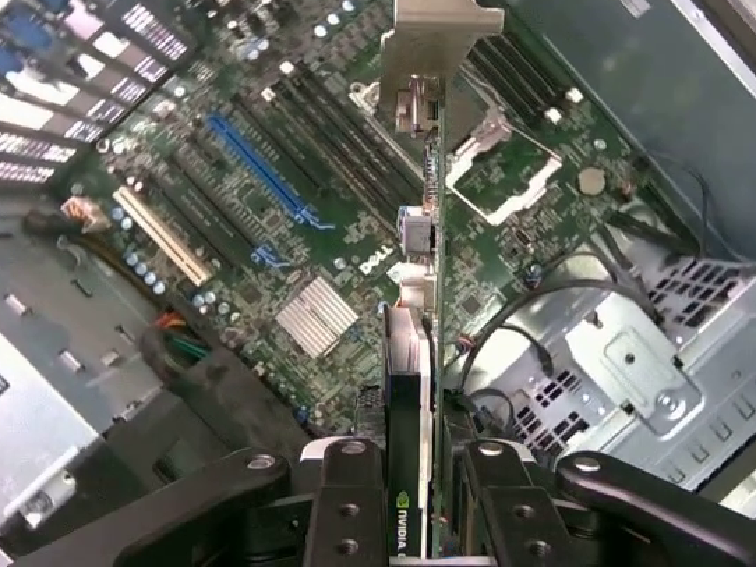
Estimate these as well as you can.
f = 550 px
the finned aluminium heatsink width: 1.7 inches
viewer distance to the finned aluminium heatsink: 15.1 inches
